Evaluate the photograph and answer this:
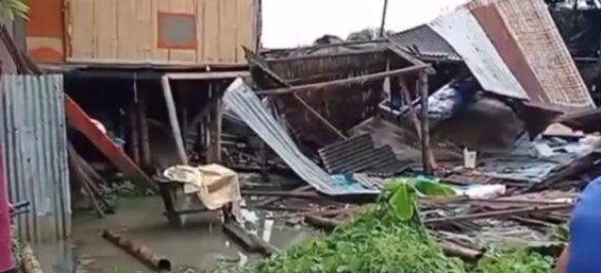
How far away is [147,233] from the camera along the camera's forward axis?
11.0 m

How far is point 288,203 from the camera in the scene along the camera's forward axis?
13.5 metres

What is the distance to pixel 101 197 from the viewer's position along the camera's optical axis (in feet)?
41.4

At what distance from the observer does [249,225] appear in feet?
38.4

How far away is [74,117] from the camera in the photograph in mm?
11580

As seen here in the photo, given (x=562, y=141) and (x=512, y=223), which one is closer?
(x=512, y=223)

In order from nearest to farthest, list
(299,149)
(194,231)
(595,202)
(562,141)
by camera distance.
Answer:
(595,202), (194,231), (299,149), (562,141)

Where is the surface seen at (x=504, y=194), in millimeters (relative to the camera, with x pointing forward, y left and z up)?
(13379, -2961, -848)

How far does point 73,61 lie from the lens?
13.5 m

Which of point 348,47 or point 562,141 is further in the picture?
point 562,141

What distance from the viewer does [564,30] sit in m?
23.4

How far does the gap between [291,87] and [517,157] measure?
545 centimetres

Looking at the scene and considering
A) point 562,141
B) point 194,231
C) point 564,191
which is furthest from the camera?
point 562,141

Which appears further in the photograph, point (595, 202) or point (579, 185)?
point (579, 185)

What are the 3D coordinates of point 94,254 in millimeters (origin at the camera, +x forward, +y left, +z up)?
(9724, 2189, -1252)

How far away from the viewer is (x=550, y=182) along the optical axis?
46.4ft

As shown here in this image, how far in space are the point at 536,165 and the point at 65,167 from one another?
10.6 metres

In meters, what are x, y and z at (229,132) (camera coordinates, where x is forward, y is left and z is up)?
(19.73, 1.53, 0.09)

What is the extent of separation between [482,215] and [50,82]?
5348 millimetres

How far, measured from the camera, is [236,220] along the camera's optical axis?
11705 millimetres

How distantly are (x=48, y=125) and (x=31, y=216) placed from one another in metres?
1.01

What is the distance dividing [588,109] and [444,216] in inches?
246

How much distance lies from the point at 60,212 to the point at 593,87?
50.4ft
